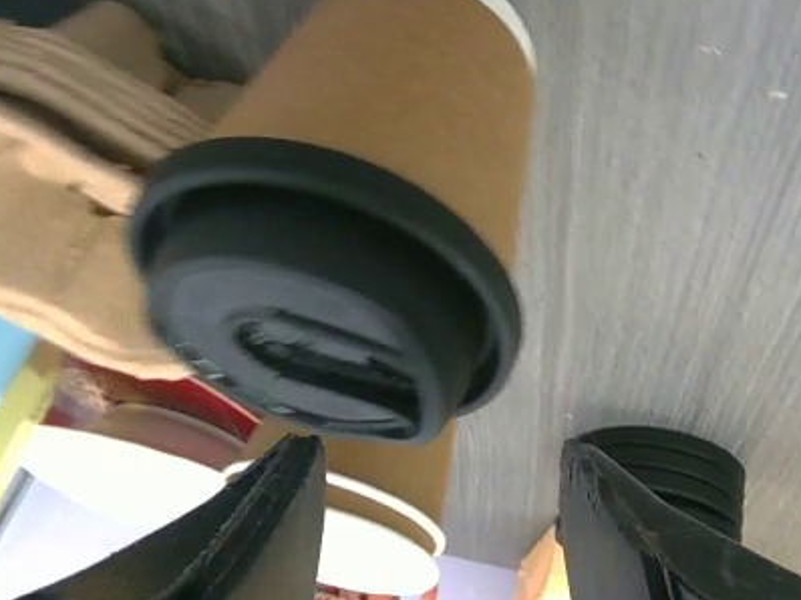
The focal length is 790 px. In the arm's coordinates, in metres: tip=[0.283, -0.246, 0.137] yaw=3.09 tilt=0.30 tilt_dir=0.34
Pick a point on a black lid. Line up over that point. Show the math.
Black lid: at (321, 288)
Spot straight below the gripper: (471, 350)
Gap right in the picture ≈ -0.026 m
Gap up in the picture ≈ 0.021 m
Picture right, in the arm's axes = (cos(yaw), sin(yaw)) = (cos(3.09), sin(3.09)) = (-0.999, 0.052)
Picture up, in the arm's axes = (-sin(yaw), cos(yaw)) = (-0.052, -0.999)
Move = gap right * picture right + gap up * picture up = -0.026 * (-0.999, 0.052) + 0.021 * (-0.052, -0.999) = (0.025, -0.022) m
Target = tip + move = (0.283, -0.246) + (0.025, -0.022) = (0.308, -0.268) m
Distance to move = sqrt(0.025^2 + (-0.022)^2) = 0.033 m
Lined up before moving (within 0.02 m)? 0.033 >= 0.02, so no
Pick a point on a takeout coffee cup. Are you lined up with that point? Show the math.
Takeout coffee cup: at (325, 248)
Spot straight below the gripper: (471, 350)
Gap right in the picture ≈ -0.027 m
Gap up in the picture ≈ 0.026 m
Picture right, in the arm's axes = (cos(yaw), sin(yaw)) = (cos(3.09), sin(3.09)) = (-0.999, 0.052)
Picture up, in the arm's axes = (-sin(yaw), cos(yaw)) = (-0.052, -0.999)
Move = gap right * picture right + gap up * picture up = -0.027 * (-0.999, 0.052) + 0.026 * (-0.052, -0.999) = (0.026, -0.027) m
Target = tip + move = (0.283, -0.246) + (0.026, -0.027) = (0.309, -0.273) m
Distance to move = sqrt(0.026^2 + (-0.027)^2) = 0.037 m
Lined up (within 0.02 m)? 0.037 >= 0.02, so no
